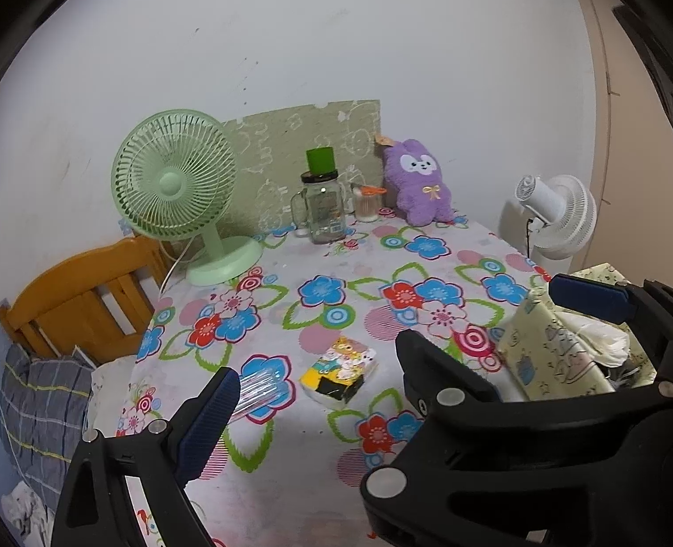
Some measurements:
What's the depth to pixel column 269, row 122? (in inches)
20.4 inches
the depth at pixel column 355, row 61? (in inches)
18.9 inches
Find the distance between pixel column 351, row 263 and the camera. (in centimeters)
47.0 centimeters
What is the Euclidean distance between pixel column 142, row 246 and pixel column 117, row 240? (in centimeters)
10.4 centimeters
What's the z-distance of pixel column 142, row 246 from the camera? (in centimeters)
52.1 centimeters
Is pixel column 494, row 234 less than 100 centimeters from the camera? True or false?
true
